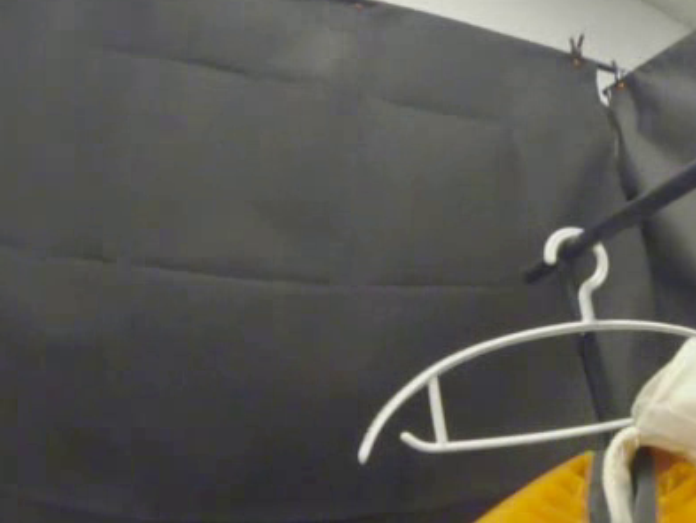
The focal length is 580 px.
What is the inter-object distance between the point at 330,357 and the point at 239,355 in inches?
5.23

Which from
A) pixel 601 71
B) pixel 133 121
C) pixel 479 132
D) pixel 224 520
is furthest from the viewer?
pixel 601 71

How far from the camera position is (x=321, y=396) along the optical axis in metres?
0.798

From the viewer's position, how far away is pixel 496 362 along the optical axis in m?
0.870

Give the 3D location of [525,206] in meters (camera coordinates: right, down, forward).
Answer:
(0.334, -0.117, 1.028)

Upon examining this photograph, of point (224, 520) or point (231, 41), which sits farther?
point (231, 41)

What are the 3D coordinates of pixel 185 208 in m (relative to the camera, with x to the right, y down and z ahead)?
(-0.258, -0.078, 0.856)

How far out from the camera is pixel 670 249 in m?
0.963

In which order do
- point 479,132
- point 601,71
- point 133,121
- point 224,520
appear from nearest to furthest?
point 224,520, point 133,121, point 479,132, point 601,71

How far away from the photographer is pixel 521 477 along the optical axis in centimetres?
78.9

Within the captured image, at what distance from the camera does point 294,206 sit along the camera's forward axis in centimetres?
91.2

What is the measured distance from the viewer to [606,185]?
110.7 cm

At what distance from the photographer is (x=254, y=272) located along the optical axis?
0.850 m

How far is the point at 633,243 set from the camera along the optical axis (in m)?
1.035

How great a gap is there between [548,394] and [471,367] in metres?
0.137

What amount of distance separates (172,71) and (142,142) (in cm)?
16.8

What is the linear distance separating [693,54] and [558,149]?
0.407 metres

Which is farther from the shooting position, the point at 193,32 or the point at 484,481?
the point at 193,32

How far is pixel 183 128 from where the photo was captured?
35.63 inches

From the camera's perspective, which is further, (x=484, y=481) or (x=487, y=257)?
(x=487, y=257)

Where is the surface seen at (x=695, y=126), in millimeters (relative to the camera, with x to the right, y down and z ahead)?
(699, -309, 963)

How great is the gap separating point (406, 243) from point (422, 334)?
17.2cm

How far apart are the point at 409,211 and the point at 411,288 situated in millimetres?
154
